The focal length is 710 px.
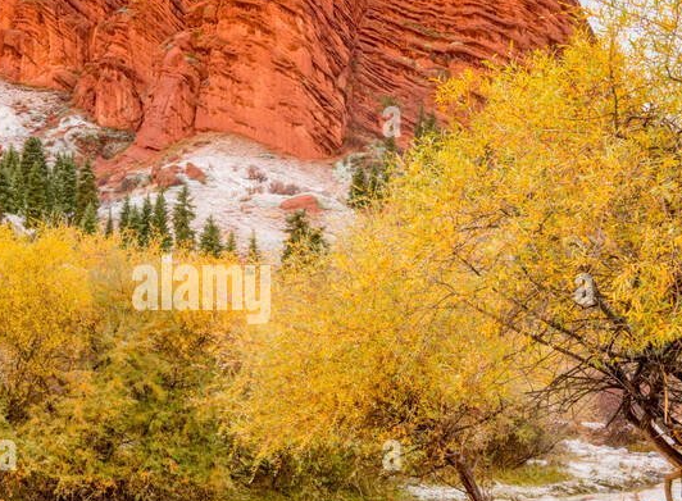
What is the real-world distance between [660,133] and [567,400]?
2.58m

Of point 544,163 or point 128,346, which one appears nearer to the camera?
point 544,163

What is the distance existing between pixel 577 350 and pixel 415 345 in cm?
215

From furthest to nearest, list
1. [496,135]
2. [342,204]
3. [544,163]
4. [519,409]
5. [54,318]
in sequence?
[342,204] > [54,318] > [519,409] > [496,135] > [544,163]

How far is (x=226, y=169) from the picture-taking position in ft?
256

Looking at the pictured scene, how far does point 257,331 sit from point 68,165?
5692 cm

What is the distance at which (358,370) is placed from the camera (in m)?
10.5

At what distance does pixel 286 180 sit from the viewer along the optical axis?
7862cm

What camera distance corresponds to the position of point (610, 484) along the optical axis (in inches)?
1039

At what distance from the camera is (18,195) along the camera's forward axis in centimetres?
5746

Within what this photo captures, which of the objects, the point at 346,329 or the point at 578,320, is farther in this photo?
the point at 346,329

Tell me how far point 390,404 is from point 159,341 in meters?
9.18

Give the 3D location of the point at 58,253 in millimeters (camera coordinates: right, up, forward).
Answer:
(-7328, -49, 17488)

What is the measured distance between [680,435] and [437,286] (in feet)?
8.43

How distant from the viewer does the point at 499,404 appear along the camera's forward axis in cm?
1169

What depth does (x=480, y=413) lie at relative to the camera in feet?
41.9

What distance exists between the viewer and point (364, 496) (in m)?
21.6

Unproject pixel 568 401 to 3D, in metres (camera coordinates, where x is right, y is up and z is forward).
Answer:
(2.17, -1.54, 7.44)

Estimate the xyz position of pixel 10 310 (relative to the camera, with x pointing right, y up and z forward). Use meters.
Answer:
(-8.35, -1.49, 16.71)

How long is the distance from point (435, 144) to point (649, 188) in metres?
5.09

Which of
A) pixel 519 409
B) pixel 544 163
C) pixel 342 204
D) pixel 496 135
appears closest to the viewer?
pixel 544 163

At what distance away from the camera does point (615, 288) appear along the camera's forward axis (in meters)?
6.03

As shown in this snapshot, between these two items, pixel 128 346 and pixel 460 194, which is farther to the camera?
pixel 128 346
